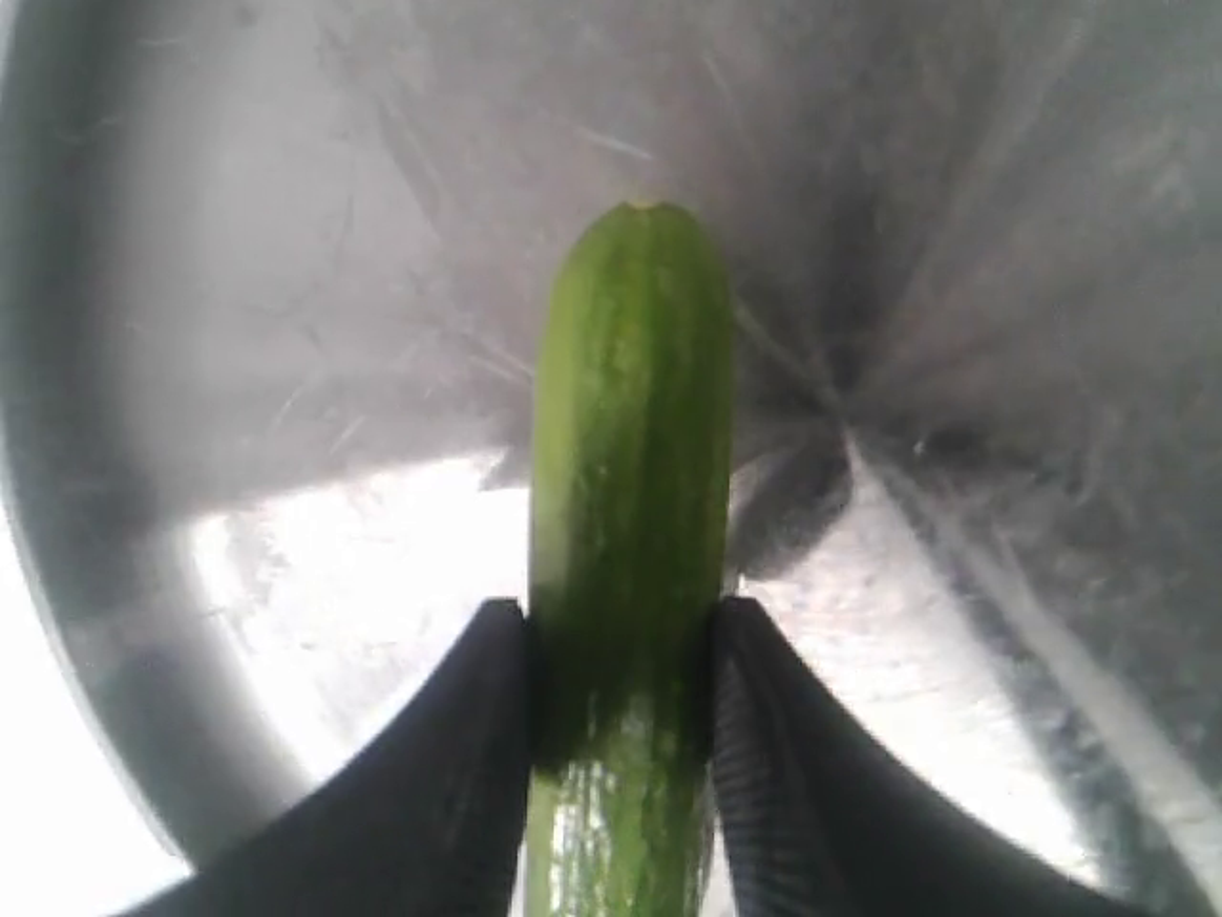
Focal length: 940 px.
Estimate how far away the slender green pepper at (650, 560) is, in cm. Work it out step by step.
Real span ≈ 2.3 cm
Opposite edges: (529, 557), (721, 563)
Span in the image = √((721 − 529)² + (563 − 557)²) = 192 px
Depth = focal length × real span / span in the image = 940 × 2.3 / 192 = 11.3 cm
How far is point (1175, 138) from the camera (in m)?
0.117
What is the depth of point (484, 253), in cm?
14.0
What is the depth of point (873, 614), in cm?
13.8
